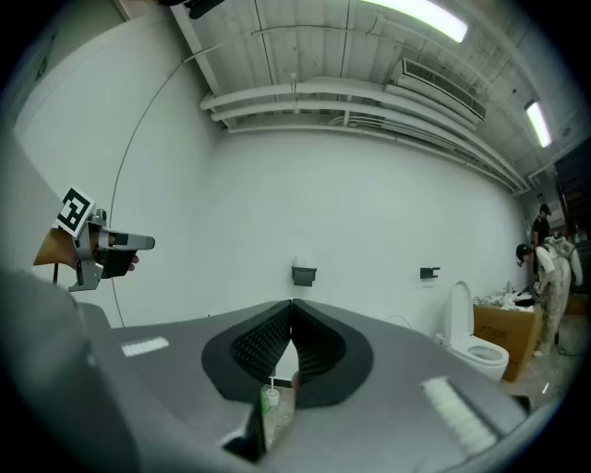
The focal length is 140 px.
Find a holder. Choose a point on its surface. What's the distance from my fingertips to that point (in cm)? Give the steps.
Where the fingertips would meet: pixel (286, 299), depth ≈ 10.7 cm
Holder: pixel (303, 273), depth ≈ 109.4 cm
Forward = object depth − fingertip depth = 109.4 − 10.7 = 98.7 cm
Right of the fingertips ≈ 7.4 cm
Down from the fingertips ≈ 26.9 cm
Distance = √(forward² + right² + down²) = √(98.7² + 7.4² + 26.9²) = 102.6 cm
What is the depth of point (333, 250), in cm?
121.1
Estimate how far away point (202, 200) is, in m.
1.42
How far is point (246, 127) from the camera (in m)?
1.56
